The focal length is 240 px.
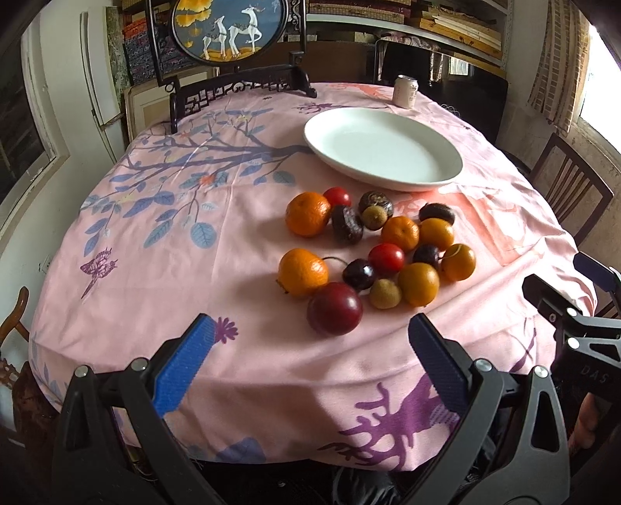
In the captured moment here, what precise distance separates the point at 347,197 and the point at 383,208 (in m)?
0.04

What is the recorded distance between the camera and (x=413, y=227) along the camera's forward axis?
8.38 inches

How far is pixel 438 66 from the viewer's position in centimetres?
183.3

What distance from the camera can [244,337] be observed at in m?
0.17

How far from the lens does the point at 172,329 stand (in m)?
0.17

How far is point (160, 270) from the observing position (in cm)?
20.7

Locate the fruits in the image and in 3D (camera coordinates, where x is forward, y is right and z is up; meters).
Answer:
(389, 259), at (0.198, 0.068, -0.011)

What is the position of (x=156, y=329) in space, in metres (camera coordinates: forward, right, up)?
(0.167, -0.133, -0.072)

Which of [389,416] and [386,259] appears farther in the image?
[386,259]

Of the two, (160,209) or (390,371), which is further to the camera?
(160,209)

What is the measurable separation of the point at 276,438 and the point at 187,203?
274mm

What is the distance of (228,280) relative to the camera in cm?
20.5

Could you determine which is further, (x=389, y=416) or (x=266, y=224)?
(x=266, y=224)

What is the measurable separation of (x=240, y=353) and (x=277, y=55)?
135.9 cm

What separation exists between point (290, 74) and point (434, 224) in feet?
1.96

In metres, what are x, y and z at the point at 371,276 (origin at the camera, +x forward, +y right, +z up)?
(0.189, 0.050, -0.024)

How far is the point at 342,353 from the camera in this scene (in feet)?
0.46

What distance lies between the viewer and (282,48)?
93.2 centimetres
